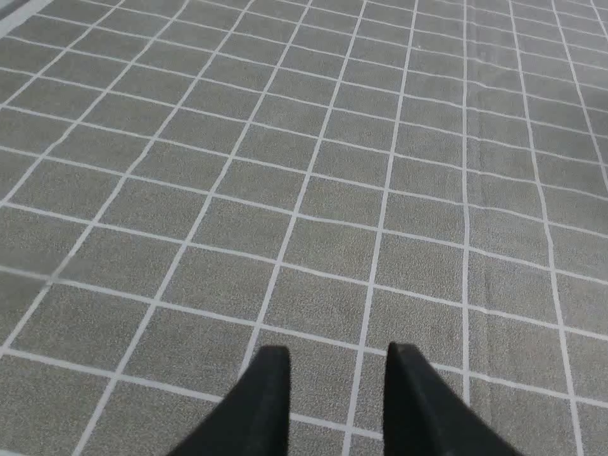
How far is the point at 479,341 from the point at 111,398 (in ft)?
0.527

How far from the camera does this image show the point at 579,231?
1.089ft

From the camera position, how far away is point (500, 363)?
0.255 m

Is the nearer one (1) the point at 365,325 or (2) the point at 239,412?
(2) the point at 239,412

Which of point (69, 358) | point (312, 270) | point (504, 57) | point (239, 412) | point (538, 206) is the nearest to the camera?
point (239, 412)

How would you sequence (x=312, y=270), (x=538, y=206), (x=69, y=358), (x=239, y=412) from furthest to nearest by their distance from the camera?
1. (x=538, y=206)
2. (x=312, y=270)
3. (x=69, y=358)
4. (x=239, y=412)

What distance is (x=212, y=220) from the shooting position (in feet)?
0.979

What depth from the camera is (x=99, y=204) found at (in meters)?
0.295

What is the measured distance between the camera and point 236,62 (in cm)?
42.1

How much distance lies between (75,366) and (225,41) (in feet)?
0.965

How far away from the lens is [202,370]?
0.233 metres

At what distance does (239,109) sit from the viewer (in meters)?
0.378

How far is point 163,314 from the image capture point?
250 millimetres

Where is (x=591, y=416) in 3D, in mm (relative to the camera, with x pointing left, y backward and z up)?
(-122, -241, -80)

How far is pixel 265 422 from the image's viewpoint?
0.273ft

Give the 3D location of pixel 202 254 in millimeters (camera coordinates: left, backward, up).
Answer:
(49, -280, -13)

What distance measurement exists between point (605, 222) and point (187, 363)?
0.850 feet

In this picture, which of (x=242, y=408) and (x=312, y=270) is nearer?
(x=242, y=408)

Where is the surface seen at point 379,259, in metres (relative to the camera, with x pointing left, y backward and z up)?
(-0.039, -0.293, -0.017)

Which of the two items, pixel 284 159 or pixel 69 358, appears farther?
pixel 284 159

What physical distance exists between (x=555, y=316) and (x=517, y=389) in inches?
2.11

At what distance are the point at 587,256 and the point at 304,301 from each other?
6.57 inches

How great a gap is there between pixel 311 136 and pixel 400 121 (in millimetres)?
69
